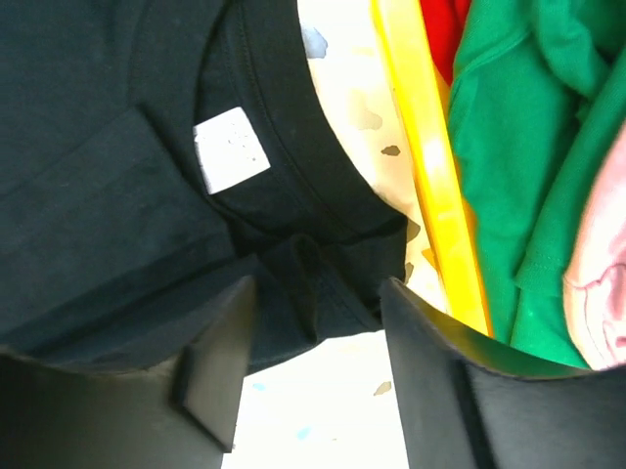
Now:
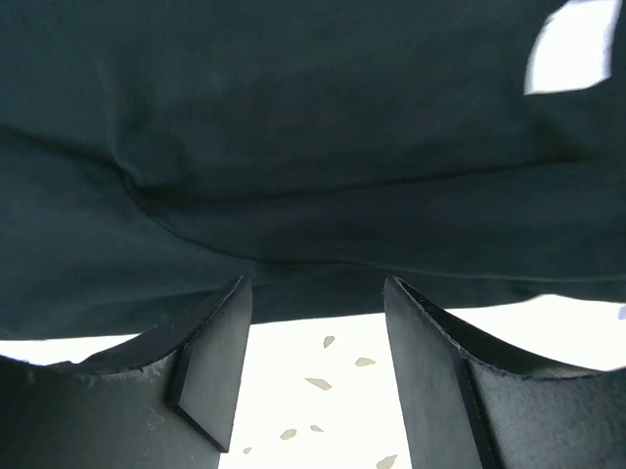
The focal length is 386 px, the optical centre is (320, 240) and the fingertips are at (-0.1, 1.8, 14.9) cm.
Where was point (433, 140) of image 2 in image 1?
[159, 255]
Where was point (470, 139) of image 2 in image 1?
[188, 244]
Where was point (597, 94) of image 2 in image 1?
[254, 181]
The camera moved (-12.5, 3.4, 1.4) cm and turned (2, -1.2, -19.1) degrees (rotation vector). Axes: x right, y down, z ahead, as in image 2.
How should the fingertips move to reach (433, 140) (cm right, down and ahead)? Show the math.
Match in image 1: (159, 255)
Lens distortion: small
Without the rotation = (159, 255) rotated by (-2, 1.2, 19.1) degrees = (170, 216)
Disparity in x = 170 - 433 = -263 px
Pixels from centre = 170 - 320 = -150 px
Depth = (focal length × move right - pixels from centre × move ahead) / disparity = (386 × (-12.5) - (-150) × 1.4) / (-263) = (-4825 - (-210)) / (-263) = -4615 / (-263) = 17.5 cm
Right of the camera = (x - centre x) × depth / focal length = (433 - 320) × 17.5 / 386 = 5.1 cm
Down from the camera = (y - centre y) × depth / focal length = (140 - 240) × 17.5 / 386 = -4.5 cm
From the fingertips = (right, down, depth) - fingertips = (5.1, -4.5, 17.5) - (-0.1, 1.8, 14.9) = (5.2, -6.3, 2.6) cm
Between the fingers? no
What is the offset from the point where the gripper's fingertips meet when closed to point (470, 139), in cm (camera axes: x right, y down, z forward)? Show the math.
Match in image 1: (188, 244)
Lens distortion: small
Without the rotation = (188, 244) rotated by (-2, 1.2, 19.1) degrees = (201, 215)
Disparity in x = 201 - 470 = -269 px
Pixels from centre = 201 - 320 = -119 px
Depth = (focal length × move right - pixels from centre × move ahead) / disparity = (386 × (-12.5) - (-119) × 1.4) / (-269) = (-4825 - (-166.6)) / (-269) = -4658.4 / (-269) = 17.3 cm
Right of the camera = (x - centre x) × depth / focal length = (470 - 320) × 17.3 / 386 = 6.7 cm
Down from the camera = (y - centre y) × depth / focal length = (139 - 240) × 17.3 / 386 = -4.5 cm
From the fingertips = (right, down, depth) - fingertips = (6.7, -4.5, 17.3) - (-0.1, 1.8, 14.9) = (6.8, -6.3, 2.4) cm
Between the fingers? no
